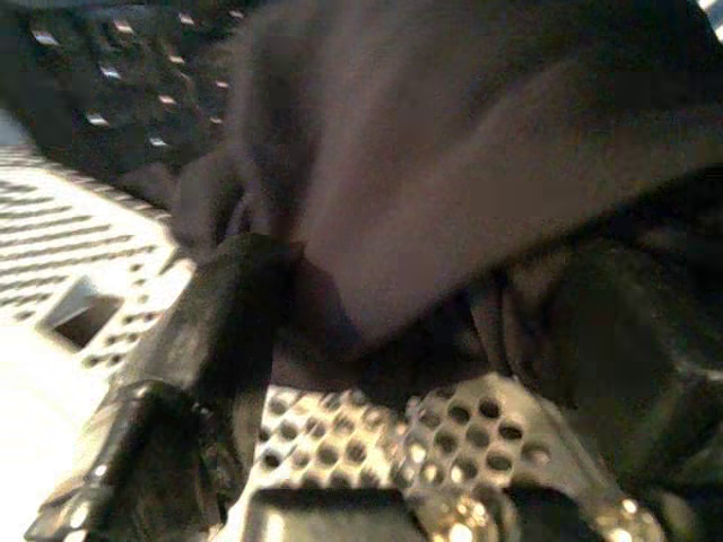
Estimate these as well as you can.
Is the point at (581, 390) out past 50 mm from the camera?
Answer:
yes
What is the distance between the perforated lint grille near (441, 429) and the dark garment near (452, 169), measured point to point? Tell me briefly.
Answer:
Looks like 57 mm.
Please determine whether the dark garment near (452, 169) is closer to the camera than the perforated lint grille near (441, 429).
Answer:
yes
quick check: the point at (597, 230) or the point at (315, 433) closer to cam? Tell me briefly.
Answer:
The point at (597, 230), by the look of it.
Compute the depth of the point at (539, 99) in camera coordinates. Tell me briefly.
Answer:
71 mm.
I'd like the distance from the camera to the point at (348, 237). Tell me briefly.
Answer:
Maybe 87 mm.
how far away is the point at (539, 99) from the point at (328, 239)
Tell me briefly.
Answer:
Around 44 mm, point to point.
